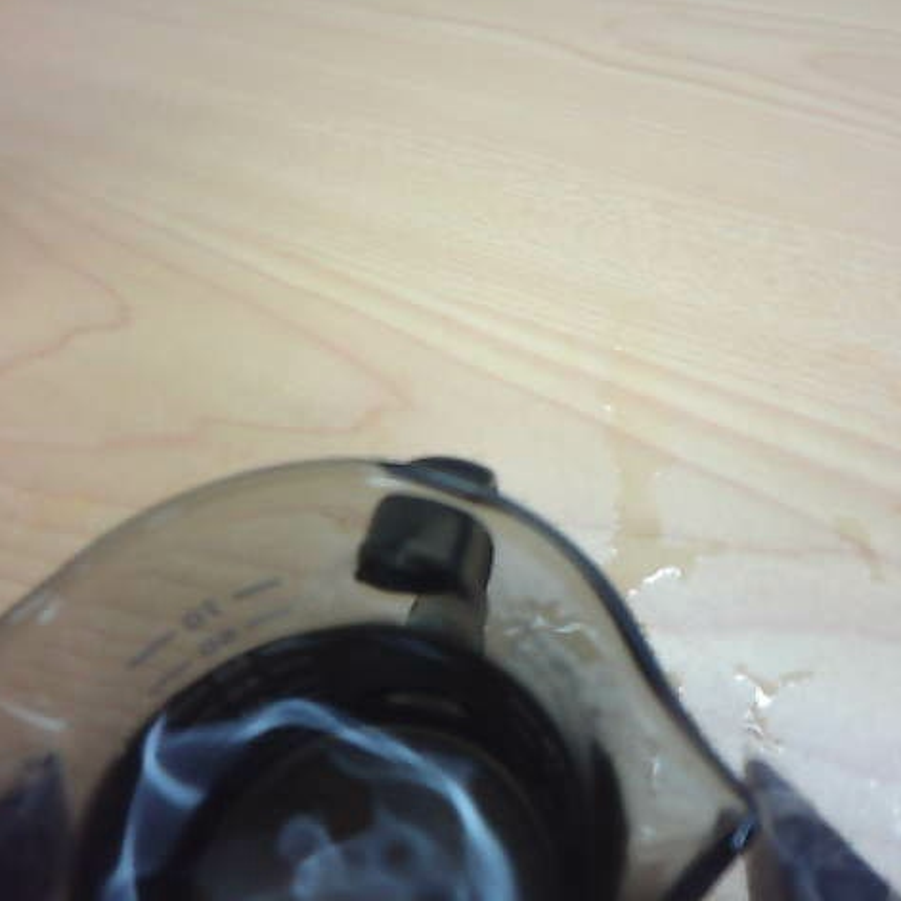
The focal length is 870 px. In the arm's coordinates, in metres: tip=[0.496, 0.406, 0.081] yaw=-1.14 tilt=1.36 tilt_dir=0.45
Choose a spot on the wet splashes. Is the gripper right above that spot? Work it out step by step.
Wet splashes: at (703, 615)
Where the gripper would land: (415, 831)
Error right in the picture: about 0.043 m
Error up in the picture: about 0.040 m
Picture right, in the arm's axes = (cos(yaw), sin(yaw)) = (cos(-1.14), sin(-1.14)) = (0.418, -0.909)
Picture up, in the arm's axes = (-sin(yaw), cos(yaw)) = (0.909, 0.418)
Move = error right * picture right + error up * picture up = 0.043 * (0.418, -0.909) + 0.040 * (0.909, 0.418) = (0.054, -0.022) m
Target = tip + move = (0.496, 0.406) + (0.054, -0.022) = (0.550, 0.384) m
Length of the move = sqrt(0.054^2 + (-0.022)^2) = 0.058 m
Lined up (within 0.02 m)? 0.058 >= 0.02, so no
